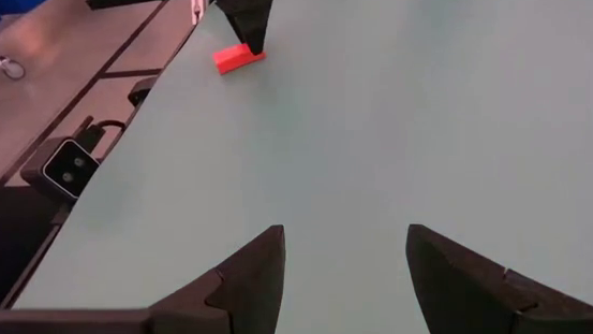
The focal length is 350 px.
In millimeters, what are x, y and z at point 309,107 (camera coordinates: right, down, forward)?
(13, -57, 339)

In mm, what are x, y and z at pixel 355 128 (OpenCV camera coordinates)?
(52, -34, 307)

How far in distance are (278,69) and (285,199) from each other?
0.179m

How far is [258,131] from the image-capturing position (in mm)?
333

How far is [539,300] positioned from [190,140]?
0.328m

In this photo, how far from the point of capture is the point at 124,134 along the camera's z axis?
1.227 feet

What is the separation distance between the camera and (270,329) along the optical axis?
84 millimetres

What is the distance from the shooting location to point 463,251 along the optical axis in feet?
0.266

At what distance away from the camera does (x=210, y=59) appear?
438mm

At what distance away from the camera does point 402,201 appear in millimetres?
247

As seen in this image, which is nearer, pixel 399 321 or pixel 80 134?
pixel 399 321

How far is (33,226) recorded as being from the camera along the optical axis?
0.479 m

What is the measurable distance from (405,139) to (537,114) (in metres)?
0.106

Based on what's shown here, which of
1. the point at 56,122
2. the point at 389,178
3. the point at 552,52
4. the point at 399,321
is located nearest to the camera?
the point at 399,321

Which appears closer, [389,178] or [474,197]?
[474,197]

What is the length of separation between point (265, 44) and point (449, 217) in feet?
1.010

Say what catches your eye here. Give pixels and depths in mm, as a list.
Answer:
- red block (236, 57): 408 mm

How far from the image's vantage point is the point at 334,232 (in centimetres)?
24.4
